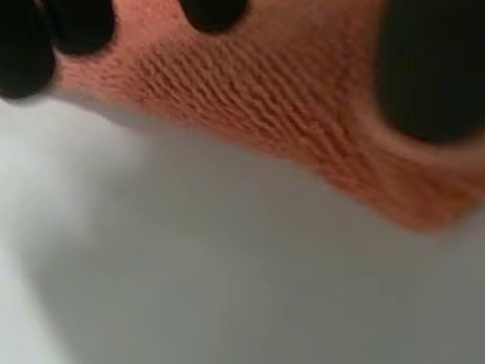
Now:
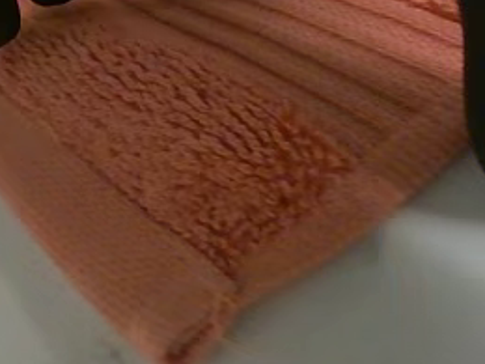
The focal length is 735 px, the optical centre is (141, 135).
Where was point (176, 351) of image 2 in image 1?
moved
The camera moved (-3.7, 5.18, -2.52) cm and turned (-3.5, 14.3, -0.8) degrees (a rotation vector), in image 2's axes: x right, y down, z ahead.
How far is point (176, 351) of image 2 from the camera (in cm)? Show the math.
Match in image 1: it moved, so can't triangulate
Depth by eye ≈ 10.2 cm
